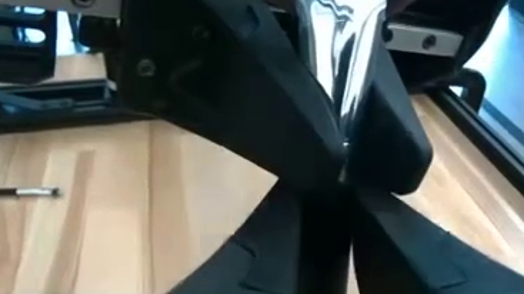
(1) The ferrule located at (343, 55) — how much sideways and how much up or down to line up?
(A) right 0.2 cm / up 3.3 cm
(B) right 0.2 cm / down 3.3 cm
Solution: A
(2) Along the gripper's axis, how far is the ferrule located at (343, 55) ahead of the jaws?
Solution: 0.6 cm
